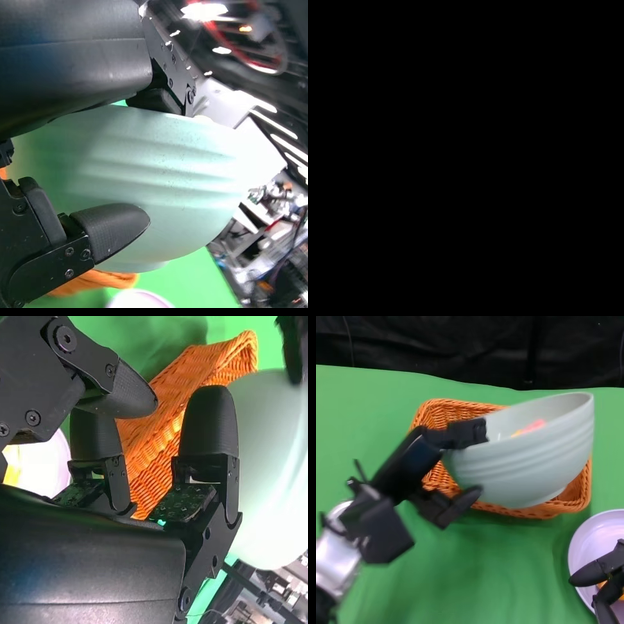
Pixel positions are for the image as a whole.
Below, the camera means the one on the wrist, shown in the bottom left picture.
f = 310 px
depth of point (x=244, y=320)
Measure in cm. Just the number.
54.3
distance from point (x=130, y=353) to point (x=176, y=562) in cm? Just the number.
33.1
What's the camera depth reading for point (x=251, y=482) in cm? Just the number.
22.4
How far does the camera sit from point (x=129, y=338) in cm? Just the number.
37.0
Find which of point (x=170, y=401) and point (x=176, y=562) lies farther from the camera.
point (x=170, y=401)
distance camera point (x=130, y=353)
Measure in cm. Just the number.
38.2
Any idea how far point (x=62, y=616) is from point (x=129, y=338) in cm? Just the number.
35.3
